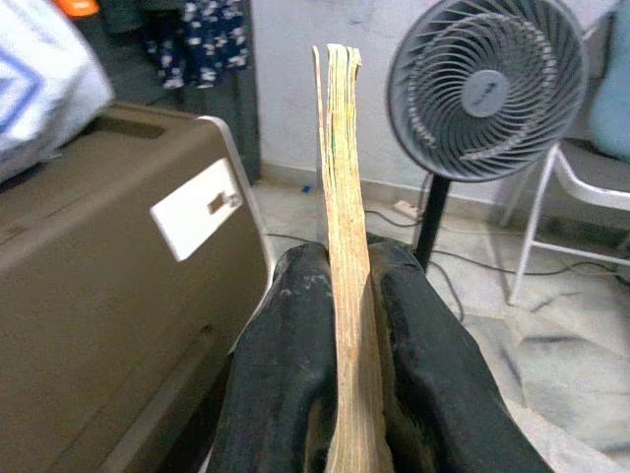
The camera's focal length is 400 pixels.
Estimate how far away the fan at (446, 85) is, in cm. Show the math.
Real span: about 24.0 cm
Endpoints: (403, 40), (522, 166)
Span in the image = sqrt((522 - 403)^2 + (166 - 40)^2) = 173 px
Depth = focal length * real span / span in the image = 400 * 24.0 / 173 = 55.5 cm
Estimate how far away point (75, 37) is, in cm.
34.6
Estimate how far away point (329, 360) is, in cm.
6.1
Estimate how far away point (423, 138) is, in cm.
57.5
